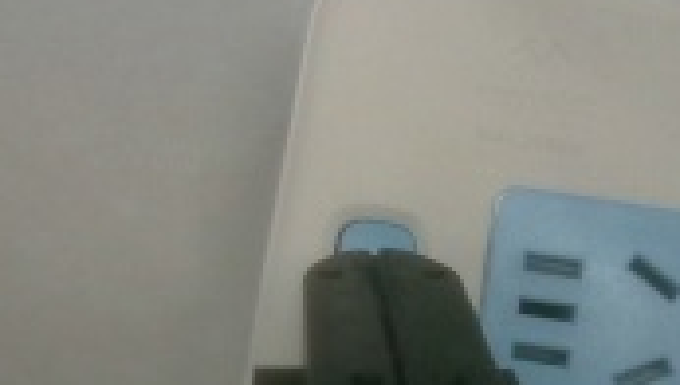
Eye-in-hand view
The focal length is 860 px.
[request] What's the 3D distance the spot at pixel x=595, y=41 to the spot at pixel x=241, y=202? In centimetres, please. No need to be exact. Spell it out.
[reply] Seven centimetres
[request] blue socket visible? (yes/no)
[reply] Yes
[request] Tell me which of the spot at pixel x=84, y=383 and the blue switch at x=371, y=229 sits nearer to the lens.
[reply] The blue switch at x=371, y=229
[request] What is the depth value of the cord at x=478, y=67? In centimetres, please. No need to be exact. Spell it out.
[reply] Not in frame
